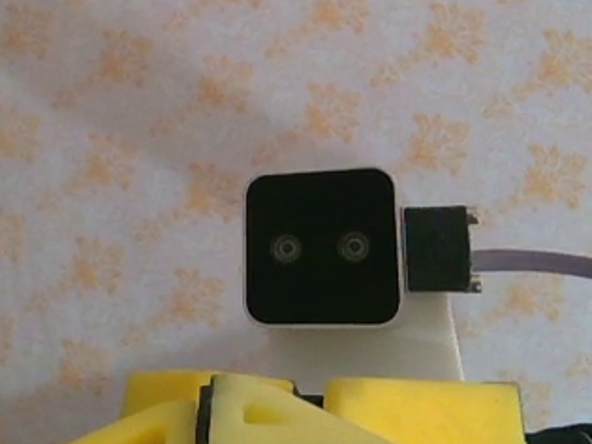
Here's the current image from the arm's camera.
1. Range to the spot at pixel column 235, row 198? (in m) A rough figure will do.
0.65 m or so.
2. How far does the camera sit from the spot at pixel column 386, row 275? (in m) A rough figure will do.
0.19 m, roughly.
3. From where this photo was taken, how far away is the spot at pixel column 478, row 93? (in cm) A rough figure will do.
Somewhere near 63 cm.
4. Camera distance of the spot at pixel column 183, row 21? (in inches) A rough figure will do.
It's roughly 25 in from the lens.
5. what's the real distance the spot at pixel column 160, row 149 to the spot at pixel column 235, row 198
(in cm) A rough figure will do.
My estimate is 8 cm.
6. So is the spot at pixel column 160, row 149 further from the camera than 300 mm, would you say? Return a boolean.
true
